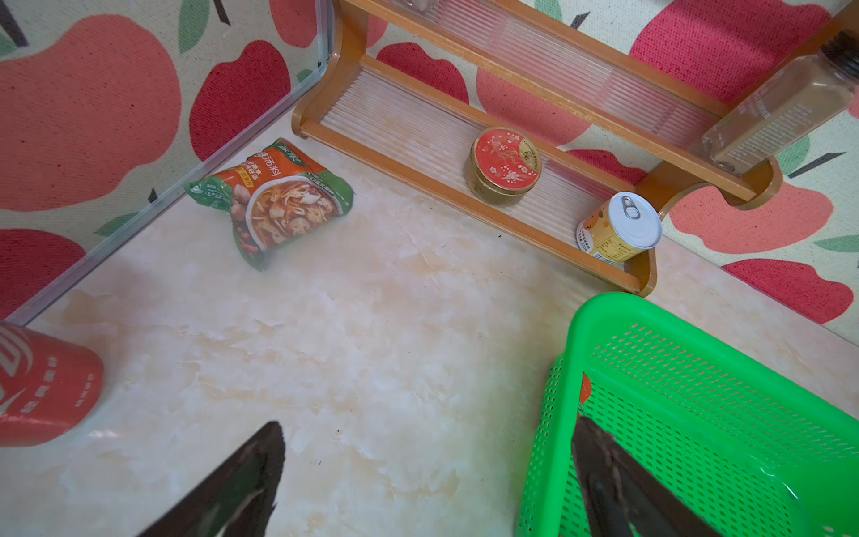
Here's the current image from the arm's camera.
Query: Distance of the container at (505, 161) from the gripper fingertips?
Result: My estimate: 36.9 cm.
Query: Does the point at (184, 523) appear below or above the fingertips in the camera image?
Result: The point at (184, 523) appears below the fingertips in the camera image.
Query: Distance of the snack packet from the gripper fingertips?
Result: My estimate: 30.7 cm.
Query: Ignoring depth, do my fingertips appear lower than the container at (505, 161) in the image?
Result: Yes.
